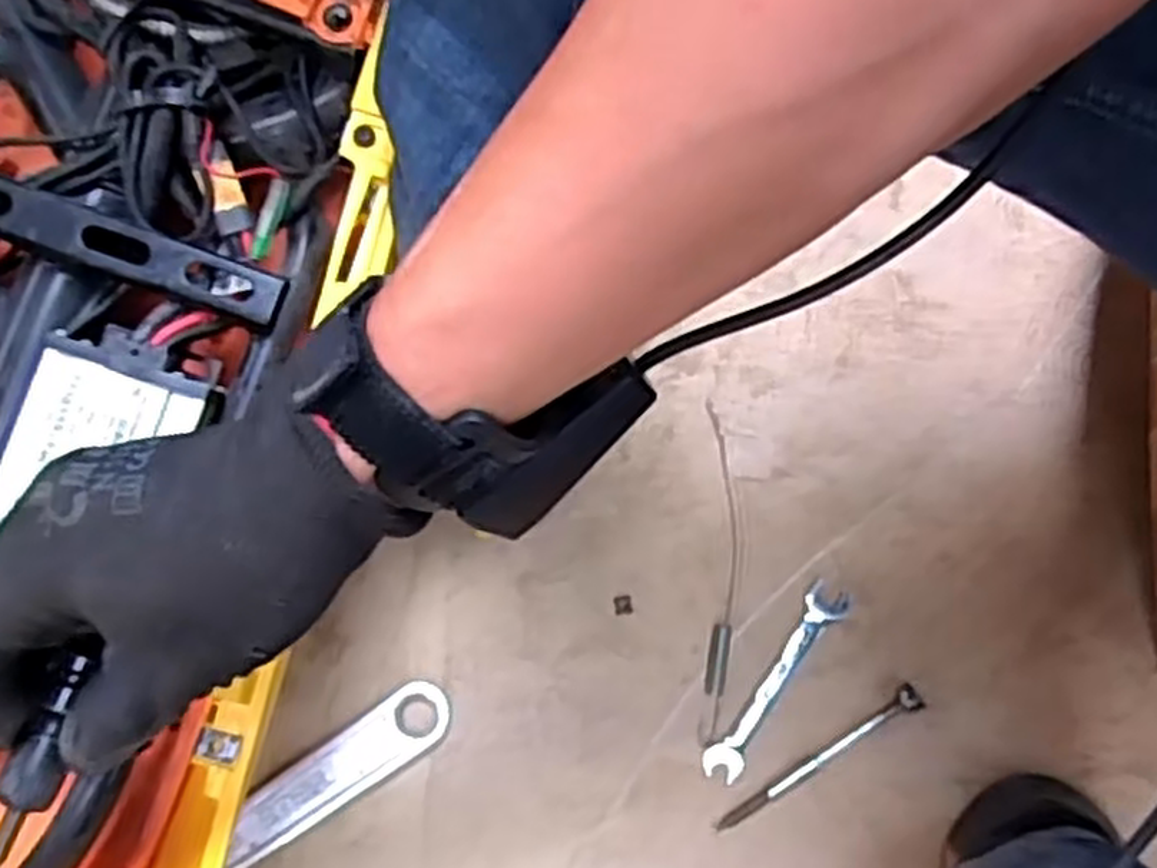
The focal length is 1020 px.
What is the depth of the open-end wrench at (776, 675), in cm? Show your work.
Opposite edges: (826, 595), (707, 777)
True size across the view ≈ 12.9 cm
Apparent size = √((826 - 707)² + (777 - 595)²) = 217 px
Distance = focal length × true size / apparent size = 1020 × 12.9 / 217 = 60.6 cm
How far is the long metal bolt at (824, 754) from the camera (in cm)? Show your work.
Opposite edges: (716, 827), (917, 693)
True size across the view ≈ 14.1 cm
Apparent size = √((917 - 716)² + (827 - 693)²) = 242 px
Distance = focal length × true size / apparent size = 1020 × 14.1 / 242 = 59.4 cm
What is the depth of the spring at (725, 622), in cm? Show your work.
Opposite edges: (712, 402), (705, 747)
True size across the view ≈ 21.2 cm
Apparent size = √((712 - 705)² + (747 - 402)²) = 345 px
Distance = focal length × true size / apparent size = 1020 × 21.2 / 345 = 62.7 cm
